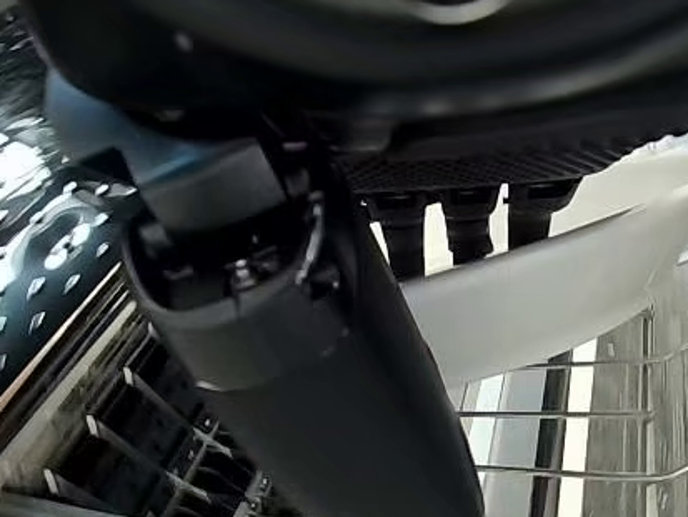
Looking at this photo, what's the depth of the point at 443,331 in cm? A rough figure will do. Digits only.
11

Checking: how far is the point at 383,436 from the point at 502,304 in cm? A rough figure will do. Digits only.
6

please estimate depth for the point at 502,304
(in cm) A rough figure will do. Digits only.
11

